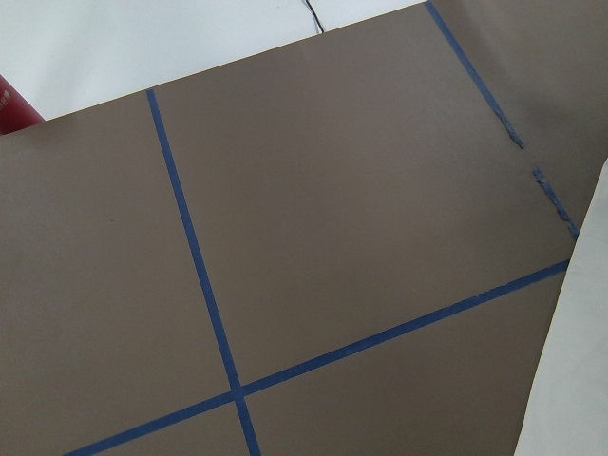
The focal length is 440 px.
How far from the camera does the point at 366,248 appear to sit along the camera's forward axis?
49.1 cm

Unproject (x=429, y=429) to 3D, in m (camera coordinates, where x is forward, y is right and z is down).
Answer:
(0.423, 0.120, 0.191)

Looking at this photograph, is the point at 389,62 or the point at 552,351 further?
the point at 389,62

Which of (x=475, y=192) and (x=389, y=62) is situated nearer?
(x=475, y=192)

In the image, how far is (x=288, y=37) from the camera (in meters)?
0.74

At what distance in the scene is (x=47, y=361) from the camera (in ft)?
1.51

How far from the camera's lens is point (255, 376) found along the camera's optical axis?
447 mm

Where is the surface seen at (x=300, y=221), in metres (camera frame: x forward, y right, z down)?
(0.506, -0.004, -0.010)

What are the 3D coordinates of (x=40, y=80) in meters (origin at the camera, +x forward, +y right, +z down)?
(0.720, -0.432, -0.246)

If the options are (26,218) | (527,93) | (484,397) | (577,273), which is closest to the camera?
(484,397)

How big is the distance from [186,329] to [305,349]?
0.417ft

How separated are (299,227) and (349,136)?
0.440ft

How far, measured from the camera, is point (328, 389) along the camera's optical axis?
0.44 m

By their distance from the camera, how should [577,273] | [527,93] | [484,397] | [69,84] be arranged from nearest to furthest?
[484,397]
[577,273]
[527,93]
[69,84]

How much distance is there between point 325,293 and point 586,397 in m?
0.27

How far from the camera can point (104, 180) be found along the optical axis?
535 millimetres

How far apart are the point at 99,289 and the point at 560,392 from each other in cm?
48.8

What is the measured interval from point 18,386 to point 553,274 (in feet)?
1.88

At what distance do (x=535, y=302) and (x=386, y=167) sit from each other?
0.22 metres

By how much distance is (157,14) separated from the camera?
2.508ft

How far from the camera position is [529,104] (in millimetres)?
550

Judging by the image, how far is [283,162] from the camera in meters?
0.53

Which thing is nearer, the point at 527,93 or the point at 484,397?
the point at 484,397
